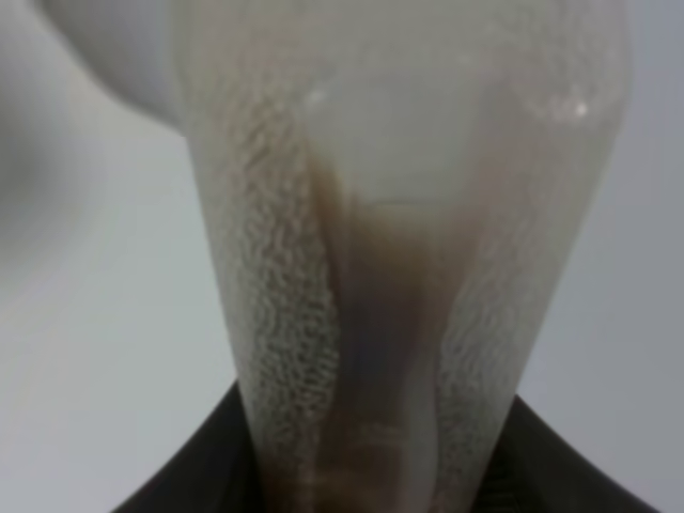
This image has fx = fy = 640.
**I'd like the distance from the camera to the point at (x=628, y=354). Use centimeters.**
30.6 centimeters, roughly.

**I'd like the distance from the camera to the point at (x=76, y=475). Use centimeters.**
23.4 centimeters, roughly.

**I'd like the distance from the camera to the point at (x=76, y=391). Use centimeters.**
24.1 centimeters, roughly.

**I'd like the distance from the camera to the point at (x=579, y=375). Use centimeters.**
32.6 centimeters, roughly.

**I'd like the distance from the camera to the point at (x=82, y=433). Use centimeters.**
24.0 centimeters, roughly.

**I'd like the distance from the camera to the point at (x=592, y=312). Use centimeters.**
30.0 centimeters, roughly.

